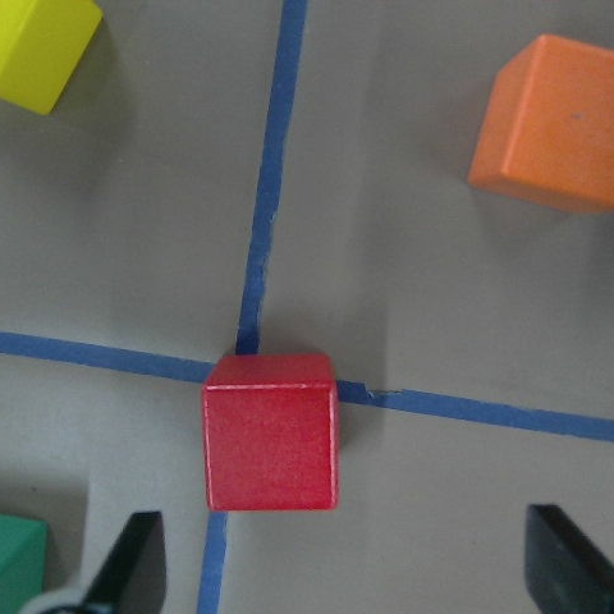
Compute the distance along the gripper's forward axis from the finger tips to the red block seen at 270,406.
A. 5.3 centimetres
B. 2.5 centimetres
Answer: A.
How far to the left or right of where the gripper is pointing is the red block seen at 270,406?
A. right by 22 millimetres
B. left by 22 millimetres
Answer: B.
